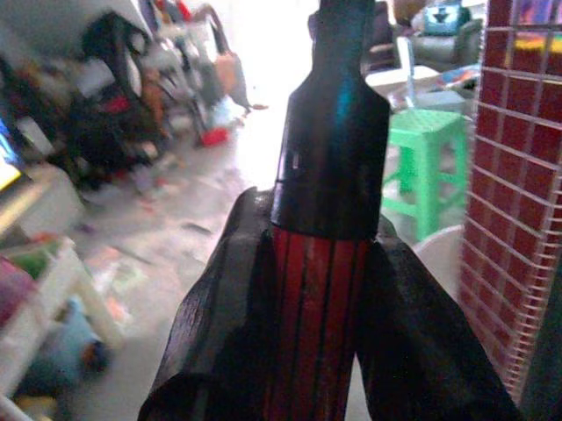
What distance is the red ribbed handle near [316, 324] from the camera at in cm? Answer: 7.2 cm
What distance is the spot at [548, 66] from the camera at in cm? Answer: 38.1 cm
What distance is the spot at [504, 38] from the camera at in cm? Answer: 43.0 cm
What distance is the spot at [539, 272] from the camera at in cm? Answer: 46.2 cm
